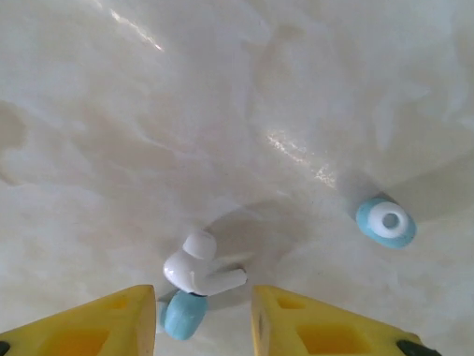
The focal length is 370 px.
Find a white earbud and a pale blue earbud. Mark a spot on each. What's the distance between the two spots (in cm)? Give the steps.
White earbud: at (198, 268), depth ≈ 14.0 cm
Pale blue earbud: at (181, 313), depth ≈ 14.0 cm
Difference in the image plane ≈ 1.9 cm
Depth difference = 14.0 - 14.0 = 0.0 cm
Distance = √(difference in the image plane² + depth difference²) = √(1.9² + 0.0²) = 1.9 cm
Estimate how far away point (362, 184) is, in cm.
13.7
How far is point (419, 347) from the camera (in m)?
0.062
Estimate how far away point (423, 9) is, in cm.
11.6
